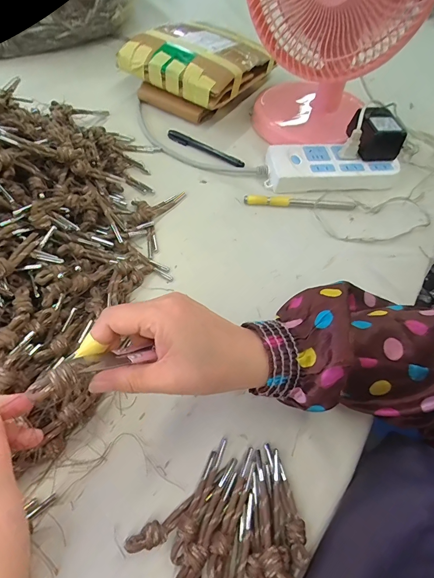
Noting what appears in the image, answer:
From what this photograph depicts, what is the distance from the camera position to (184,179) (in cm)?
48.5

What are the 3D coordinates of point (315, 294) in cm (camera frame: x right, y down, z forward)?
(8.0, 0.4, 27.7)

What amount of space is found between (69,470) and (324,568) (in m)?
0.202

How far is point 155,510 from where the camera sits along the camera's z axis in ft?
0.874

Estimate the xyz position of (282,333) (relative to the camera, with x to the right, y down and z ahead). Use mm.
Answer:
(48, 33, 252)

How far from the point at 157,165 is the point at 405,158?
0.396 metres

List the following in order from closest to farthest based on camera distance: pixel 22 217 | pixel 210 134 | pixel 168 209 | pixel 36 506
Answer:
pixel 36 506, pixel 22 217, pixel 168 209, pixel 210 134

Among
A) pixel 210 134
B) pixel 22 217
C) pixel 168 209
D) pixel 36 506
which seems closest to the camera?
pixel 36 506

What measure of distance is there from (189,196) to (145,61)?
9.80 inches

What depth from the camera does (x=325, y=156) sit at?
0.490m

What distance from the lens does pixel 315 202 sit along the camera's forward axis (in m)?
0.464

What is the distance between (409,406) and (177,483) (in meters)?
0.195

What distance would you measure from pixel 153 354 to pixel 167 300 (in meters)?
0.038

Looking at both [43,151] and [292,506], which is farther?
[43,151]

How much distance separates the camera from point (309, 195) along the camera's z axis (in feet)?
1.532

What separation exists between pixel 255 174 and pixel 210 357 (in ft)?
1.127

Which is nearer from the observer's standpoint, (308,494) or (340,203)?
(308,494)

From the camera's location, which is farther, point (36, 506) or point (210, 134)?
point (210, 134)

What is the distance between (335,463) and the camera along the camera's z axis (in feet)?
0.940

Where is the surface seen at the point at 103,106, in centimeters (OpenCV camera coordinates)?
(-19.0, -30.5, 57.1)

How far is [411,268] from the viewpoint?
16.01 inches

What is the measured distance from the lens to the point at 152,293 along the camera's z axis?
14.81 inches

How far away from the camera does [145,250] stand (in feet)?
1.330
